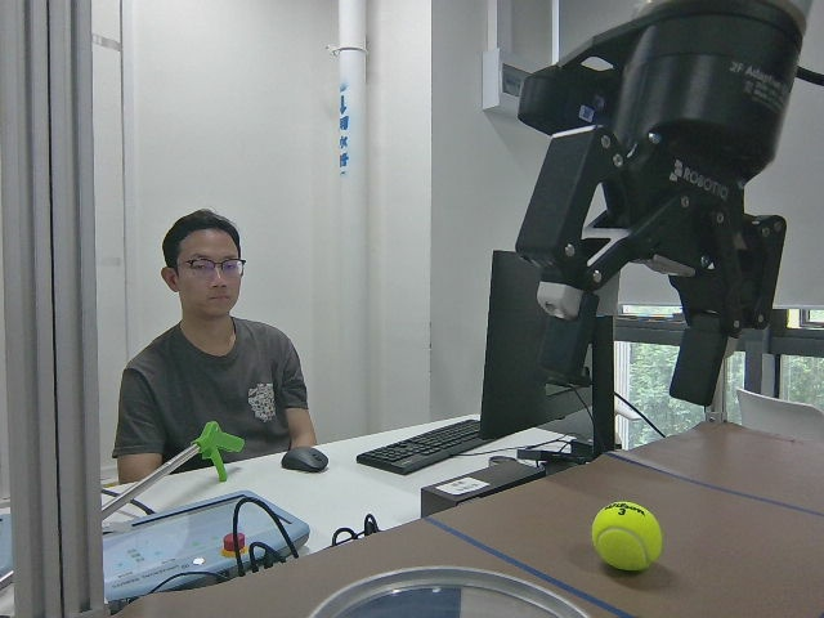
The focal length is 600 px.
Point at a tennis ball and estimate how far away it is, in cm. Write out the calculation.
Pixel: (627, 540)
Endpoints: (592, 536), (661, 536)
Span in pixels = 661 − 592 = 69 px
True span ≈ 6.6 cm
Distance from the camera = focal length × true span ÷ span in pixels = 600 × 6.6 ÷ 69 = 57.4 cm
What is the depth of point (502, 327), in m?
1.010
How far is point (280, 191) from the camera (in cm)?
262.8
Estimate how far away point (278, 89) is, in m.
2.610
